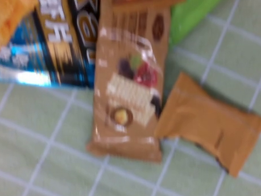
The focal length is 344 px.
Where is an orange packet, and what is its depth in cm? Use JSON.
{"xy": [211, 128], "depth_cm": 26.6}
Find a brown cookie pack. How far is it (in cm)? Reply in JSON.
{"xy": [129, 96], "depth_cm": 26.2}
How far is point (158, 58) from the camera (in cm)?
26.1
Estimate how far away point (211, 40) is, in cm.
29.7
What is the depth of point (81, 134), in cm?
27.5
